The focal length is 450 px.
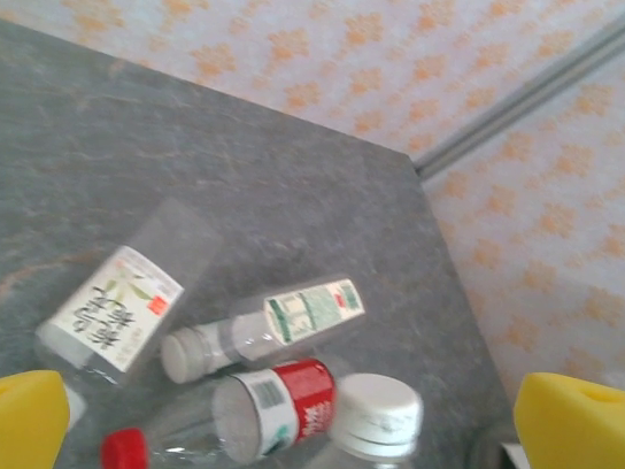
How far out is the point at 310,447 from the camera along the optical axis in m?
0.425

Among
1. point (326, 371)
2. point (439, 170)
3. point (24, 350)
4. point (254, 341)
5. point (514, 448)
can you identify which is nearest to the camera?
point (24, 350)

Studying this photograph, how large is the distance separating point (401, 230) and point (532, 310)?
9.71 inches

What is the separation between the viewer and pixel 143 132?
464 mm

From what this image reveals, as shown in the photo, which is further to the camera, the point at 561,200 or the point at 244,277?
the point at 561,200

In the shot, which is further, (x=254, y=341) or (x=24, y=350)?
(x=254, y=341)

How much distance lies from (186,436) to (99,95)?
33.8cm

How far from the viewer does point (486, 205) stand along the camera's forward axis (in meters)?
0.810

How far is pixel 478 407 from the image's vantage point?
0.630 m

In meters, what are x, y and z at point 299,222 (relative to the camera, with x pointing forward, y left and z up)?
(0.563, 0.017, 0.015)

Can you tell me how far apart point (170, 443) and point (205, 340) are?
0.081m

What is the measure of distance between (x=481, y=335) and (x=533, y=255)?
0.501 feet

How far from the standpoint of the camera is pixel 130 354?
30.4 cm

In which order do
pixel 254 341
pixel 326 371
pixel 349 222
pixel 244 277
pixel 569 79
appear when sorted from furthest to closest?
pixel 569 79 > pixel 349 222 > pixel 244 277 > pixel 326 371 > pixel 254 341

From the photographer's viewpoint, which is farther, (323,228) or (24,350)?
(323,228)

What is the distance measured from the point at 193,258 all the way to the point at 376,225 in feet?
1.169

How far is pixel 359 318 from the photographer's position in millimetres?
458

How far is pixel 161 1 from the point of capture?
45.3 centimetres

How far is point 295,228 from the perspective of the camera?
553 mm

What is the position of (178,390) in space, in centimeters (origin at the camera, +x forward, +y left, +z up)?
(36.8, 11.1, -12.8)

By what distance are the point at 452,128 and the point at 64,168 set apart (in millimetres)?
645

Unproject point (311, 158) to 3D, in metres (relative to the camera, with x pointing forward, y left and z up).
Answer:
(0.645, 0.001, 0.109)

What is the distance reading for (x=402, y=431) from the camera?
16.4 centimetres
